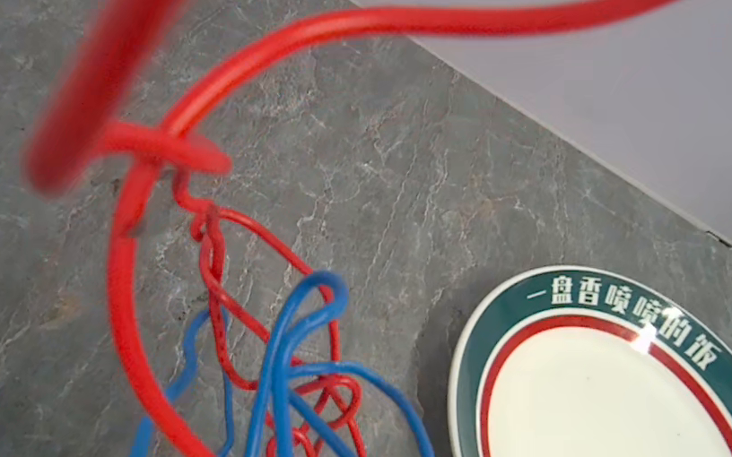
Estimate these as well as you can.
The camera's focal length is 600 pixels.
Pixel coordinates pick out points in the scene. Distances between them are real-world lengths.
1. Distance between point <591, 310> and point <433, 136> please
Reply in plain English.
~14.1cm
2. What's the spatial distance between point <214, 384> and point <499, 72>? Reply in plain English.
Roughly 33.0cm.
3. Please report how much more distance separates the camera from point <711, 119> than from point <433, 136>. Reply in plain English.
Roughly 7.0cm farther from the camera.
